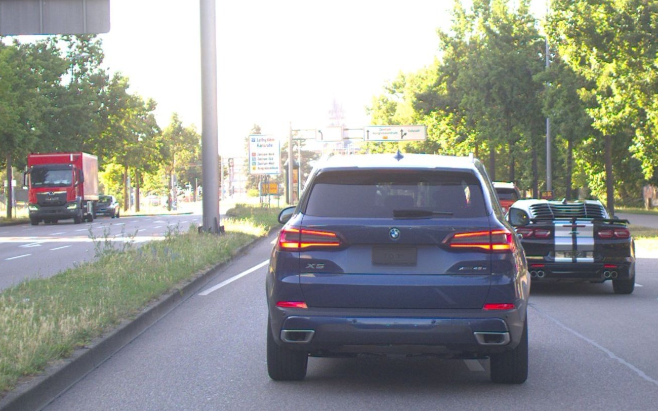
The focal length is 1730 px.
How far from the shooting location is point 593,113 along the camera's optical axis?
2119 inches

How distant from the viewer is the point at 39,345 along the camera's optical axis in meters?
12.0

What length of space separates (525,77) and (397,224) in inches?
2359

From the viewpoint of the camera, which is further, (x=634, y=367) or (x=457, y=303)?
(x=634, y=367)

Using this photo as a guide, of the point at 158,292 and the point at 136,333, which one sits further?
the point at 158,292

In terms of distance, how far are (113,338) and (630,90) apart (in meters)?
32.2

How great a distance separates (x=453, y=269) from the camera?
11.8 metres

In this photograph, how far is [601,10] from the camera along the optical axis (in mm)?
42137

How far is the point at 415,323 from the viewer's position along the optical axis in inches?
465

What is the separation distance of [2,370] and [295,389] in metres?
2.16

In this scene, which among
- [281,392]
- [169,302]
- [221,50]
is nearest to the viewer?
[281,392]

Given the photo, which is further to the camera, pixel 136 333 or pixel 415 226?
pixel 136 333

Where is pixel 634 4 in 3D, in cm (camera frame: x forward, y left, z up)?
(4099, -724, 472)

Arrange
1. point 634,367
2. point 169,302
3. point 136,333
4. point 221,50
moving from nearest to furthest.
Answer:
1. point 634,367
2. point 136,333
3. point 169,302
4. point 221,50

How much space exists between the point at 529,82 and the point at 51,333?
58611 millimetres

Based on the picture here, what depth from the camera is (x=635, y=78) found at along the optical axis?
144ft

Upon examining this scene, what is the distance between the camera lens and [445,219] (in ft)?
39.1

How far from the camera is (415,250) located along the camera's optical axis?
38.9ft

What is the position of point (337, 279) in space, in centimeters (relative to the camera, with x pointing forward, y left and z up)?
(1190, -6, -50)

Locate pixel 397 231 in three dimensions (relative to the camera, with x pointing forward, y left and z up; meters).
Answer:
(11.78, -0.47, -0.17)

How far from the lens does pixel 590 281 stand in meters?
23.3

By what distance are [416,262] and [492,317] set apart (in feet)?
2.08

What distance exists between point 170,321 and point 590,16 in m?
25.7
